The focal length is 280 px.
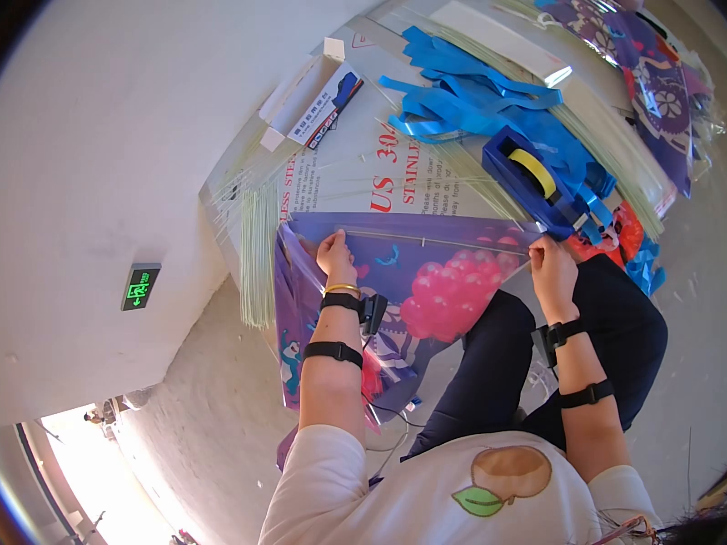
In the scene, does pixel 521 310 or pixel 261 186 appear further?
pixel 261 186

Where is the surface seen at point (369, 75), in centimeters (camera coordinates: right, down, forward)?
(0.7, -48.1, 55.9)

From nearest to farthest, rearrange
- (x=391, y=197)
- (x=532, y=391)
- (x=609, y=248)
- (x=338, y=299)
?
(x=338, y=299), (x=391, y=197), (x=609, y=248), (x=532, y=391)

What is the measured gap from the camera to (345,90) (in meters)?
0.538

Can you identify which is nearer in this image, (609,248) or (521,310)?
(521,310)

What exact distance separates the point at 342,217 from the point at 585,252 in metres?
0.736

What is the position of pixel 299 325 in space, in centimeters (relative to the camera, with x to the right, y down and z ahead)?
(-15.1, 12.4, 63.9)

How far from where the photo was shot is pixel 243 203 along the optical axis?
0.728m

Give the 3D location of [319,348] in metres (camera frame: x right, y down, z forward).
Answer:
(-0.063, 0.107, 0.384)

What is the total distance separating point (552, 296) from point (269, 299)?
633 mm

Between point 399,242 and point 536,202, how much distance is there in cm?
27.2

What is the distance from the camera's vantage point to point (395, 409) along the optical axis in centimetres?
56.8

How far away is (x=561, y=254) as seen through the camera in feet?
1.149

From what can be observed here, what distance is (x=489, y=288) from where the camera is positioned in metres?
0.476

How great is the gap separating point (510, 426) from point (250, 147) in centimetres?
97.9

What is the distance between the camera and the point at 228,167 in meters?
0.774

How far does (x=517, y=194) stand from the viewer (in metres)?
0.415

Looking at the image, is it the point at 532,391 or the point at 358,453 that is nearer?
the point at 358,453

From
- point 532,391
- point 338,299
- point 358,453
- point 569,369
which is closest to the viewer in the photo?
point 358,453

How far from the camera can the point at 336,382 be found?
0.348m

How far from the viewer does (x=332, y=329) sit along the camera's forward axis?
0.418 meters

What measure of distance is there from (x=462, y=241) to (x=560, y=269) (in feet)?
0.635

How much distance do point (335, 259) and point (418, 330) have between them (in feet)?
0.701
